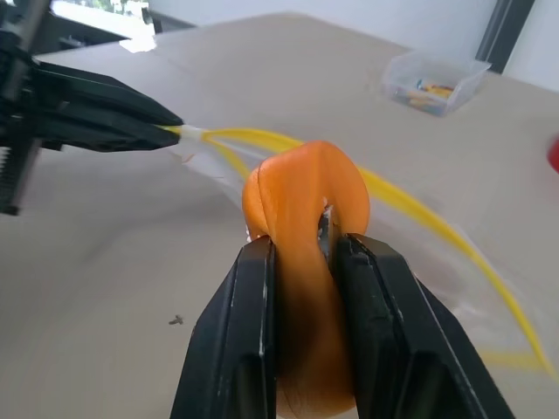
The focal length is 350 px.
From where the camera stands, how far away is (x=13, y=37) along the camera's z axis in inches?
5.65

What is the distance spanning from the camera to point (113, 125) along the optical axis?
158mm

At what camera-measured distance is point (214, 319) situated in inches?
2.47

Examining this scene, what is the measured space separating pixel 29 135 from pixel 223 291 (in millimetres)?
141

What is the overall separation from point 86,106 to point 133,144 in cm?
2.6

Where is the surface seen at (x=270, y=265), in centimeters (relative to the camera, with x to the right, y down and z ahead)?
(-0.1, 1.2, 7.4)

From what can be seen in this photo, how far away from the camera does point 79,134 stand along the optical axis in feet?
0.521

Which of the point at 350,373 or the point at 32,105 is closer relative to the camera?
the point at 350,373

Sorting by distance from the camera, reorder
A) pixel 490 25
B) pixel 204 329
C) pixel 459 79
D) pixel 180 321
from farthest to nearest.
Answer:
pixel 490 25 > pixel 459 79 > pixel 180 321 > pixel 204 329

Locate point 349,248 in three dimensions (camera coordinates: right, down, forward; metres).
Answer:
(0.018, 0.009, 0.081)

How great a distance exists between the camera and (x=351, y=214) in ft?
0.310

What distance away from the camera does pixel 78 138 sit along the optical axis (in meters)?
0.159

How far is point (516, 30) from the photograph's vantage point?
677 mm

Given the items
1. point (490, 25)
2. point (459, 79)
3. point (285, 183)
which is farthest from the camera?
point (490, 25)

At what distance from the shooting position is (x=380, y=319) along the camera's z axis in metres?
0.061

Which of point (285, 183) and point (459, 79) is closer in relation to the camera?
point (285, 183)

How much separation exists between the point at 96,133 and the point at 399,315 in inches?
6.09

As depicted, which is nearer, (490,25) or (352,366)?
(352,366)

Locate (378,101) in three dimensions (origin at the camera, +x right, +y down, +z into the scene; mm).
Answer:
(138, -143, 454)

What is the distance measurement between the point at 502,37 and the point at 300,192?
0.839 m

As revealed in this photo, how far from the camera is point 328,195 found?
0.091 meters

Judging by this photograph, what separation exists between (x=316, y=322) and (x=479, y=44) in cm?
86.9

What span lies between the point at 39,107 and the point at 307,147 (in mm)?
131
